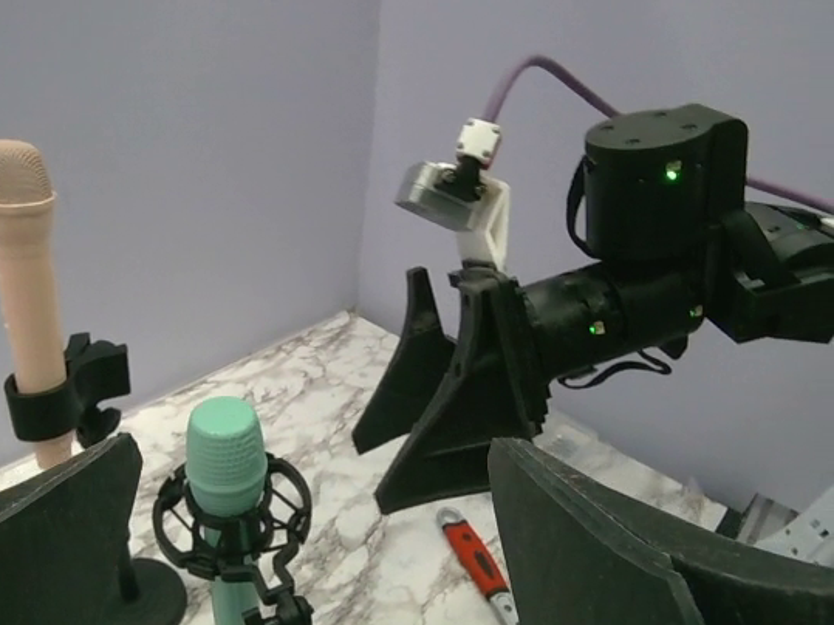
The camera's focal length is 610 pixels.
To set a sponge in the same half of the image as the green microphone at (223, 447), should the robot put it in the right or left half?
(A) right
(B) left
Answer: (B)
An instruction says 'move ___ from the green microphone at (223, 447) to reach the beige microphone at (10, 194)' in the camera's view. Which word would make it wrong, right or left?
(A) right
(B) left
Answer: (A)
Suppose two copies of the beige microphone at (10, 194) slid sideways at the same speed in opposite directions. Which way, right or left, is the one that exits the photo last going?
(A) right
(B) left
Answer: (A)
